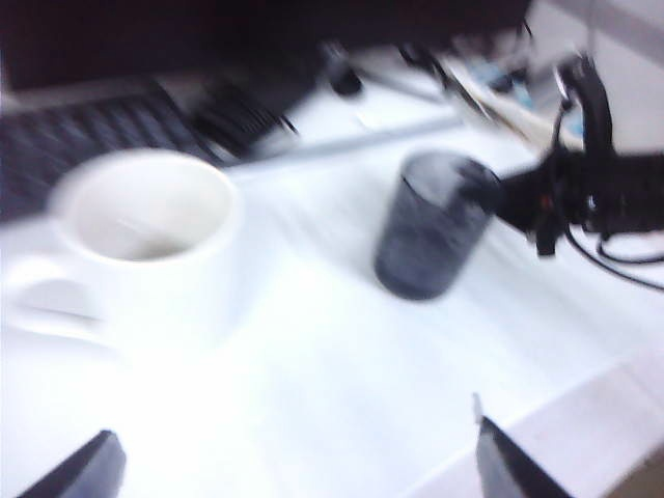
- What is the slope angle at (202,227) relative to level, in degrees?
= 81
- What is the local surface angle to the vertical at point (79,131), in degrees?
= 88
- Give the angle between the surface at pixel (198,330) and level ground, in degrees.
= 86
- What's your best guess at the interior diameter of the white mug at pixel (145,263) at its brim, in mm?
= 78
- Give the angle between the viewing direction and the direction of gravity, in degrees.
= 43
